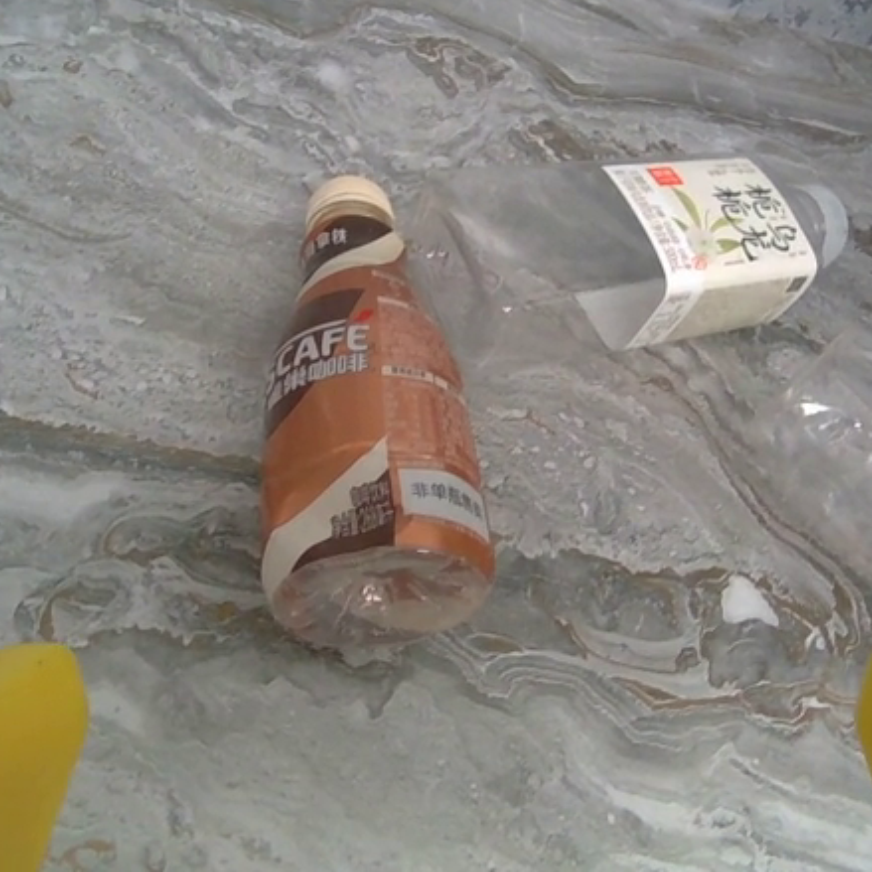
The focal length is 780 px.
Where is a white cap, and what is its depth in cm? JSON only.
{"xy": [340, 191], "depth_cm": 27.8}
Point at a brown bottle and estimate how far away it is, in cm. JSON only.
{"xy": [376, 523], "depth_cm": 18.2}
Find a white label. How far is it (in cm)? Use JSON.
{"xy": [729, 241], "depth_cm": 29.5}
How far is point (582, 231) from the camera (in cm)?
27.6
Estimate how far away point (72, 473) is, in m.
0.230
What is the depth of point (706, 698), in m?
0.245
